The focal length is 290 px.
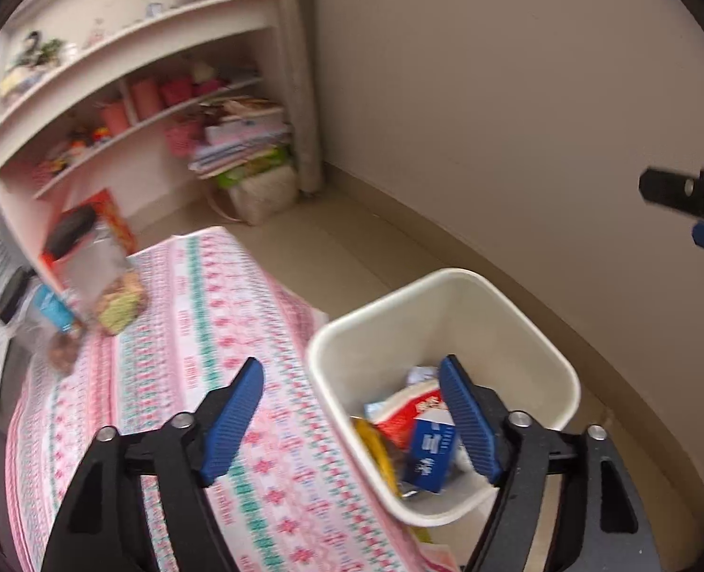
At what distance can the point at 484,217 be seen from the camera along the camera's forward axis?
548mm

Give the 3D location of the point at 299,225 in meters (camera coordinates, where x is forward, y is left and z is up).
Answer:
(0.883, 0.164, 0.189)

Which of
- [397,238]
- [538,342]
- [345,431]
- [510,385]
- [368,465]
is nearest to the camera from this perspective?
[368,465]

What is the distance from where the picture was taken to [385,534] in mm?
158

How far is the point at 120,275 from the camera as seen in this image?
294mm

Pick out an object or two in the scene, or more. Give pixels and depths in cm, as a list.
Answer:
- blue box [428, 452]: 30.4 cm
- white trash bin [537, 334]: 25.8 cm
- pink patterned cloth [206, 306]: 32.5 cm

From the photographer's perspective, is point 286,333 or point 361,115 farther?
point 361,115

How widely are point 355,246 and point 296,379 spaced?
0.57 metres

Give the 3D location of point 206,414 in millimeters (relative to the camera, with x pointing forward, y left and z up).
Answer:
(71, 42, -37)

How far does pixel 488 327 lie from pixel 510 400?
0.11 m

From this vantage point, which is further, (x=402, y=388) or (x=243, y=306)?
(x=402, y=388)

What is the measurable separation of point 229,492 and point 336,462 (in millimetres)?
99

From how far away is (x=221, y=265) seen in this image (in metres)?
0.38

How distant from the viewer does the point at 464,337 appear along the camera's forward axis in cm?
37.3

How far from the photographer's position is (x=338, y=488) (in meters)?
0.19

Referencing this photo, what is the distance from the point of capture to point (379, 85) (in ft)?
1.94

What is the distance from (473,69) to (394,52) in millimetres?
214

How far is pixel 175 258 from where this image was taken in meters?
0.40
